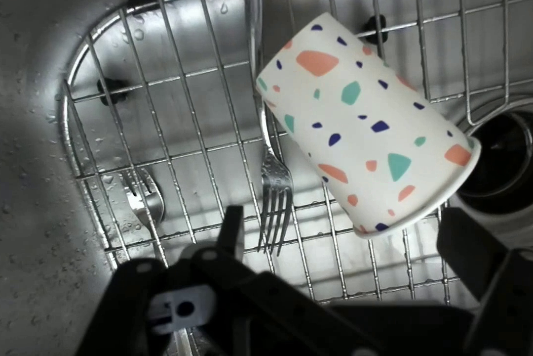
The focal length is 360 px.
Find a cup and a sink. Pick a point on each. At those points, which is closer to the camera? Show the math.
Cup: pixel (368, 129), depth ≈ 18.0 cm
Sink: pixel (8, 148), depth ≈ 23.2 cm
Depths: 18.0 < 23.2
Closer to the camera: cup
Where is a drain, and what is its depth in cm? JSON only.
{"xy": [502, 153], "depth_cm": 33.7}
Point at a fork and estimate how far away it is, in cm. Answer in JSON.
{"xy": [277, 182], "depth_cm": 26.9}
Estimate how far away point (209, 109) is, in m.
0.269
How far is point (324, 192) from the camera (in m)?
0.281
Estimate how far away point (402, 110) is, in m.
0.182
